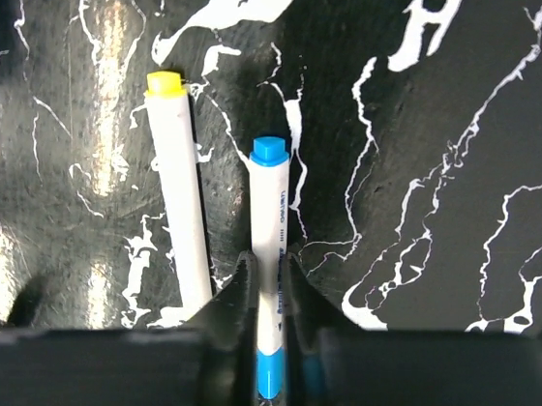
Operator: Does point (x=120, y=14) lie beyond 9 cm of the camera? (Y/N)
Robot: Y
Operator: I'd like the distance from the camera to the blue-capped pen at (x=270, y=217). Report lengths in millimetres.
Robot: 131 mm
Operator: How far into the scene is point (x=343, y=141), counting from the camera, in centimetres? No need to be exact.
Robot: 13 cm
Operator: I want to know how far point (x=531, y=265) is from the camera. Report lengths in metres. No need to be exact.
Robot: 0.14 m
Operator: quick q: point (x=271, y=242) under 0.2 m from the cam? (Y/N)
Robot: Y
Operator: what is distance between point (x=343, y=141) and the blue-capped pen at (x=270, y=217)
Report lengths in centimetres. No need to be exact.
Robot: 4 cm
